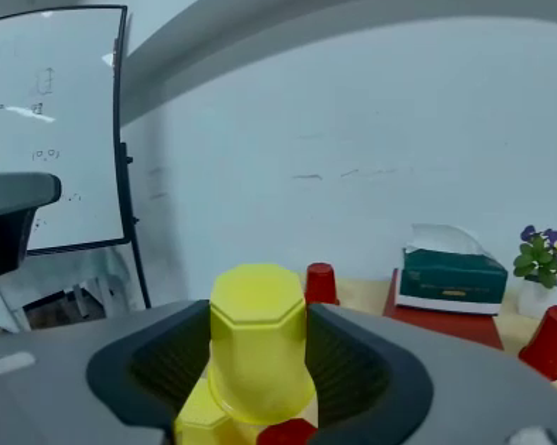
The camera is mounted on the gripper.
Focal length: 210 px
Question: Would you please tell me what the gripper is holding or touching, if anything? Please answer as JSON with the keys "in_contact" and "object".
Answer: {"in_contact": true, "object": "yellow upside-down cup"}

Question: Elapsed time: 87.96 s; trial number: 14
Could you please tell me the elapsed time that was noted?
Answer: The elapsed time was 87.96 s.

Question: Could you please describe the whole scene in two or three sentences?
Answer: A dark gripper holds a yellow upside-down cup in the foreground, with more yellow and red cups nearby. Behind it, a green tissue box sits on a red object on a light-coloured table, with a potted plant to the right. A pale wall fills the background, and a whiteboard with some markings stands on the left.

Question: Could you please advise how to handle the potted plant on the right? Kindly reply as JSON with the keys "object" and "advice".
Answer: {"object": "potted plant", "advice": "Hold it gently by the pot rather than by the leaves or flowers, and keep it upright."}

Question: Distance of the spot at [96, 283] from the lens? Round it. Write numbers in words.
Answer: Ninety-four centimetres

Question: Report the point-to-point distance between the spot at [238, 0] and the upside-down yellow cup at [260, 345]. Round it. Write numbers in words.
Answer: Seventy centimetres

